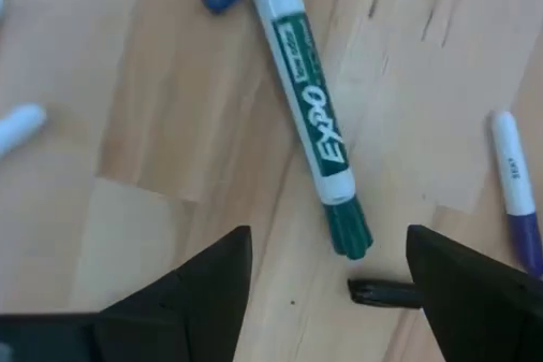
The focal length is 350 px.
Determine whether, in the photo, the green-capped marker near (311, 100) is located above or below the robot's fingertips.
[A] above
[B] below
[A] above
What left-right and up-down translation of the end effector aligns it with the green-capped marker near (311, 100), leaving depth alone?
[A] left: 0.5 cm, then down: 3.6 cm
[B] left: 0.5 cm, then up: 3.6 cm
[B] left: 0.5 cm, then up: 3.6 cm
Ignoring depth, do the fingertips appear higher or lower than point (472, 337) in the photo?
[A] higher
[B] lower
[A] higher
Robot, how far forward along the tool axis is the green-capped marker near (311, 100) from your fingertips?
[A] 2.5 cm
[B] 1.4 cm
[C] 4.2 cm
[C] 4.2 cm
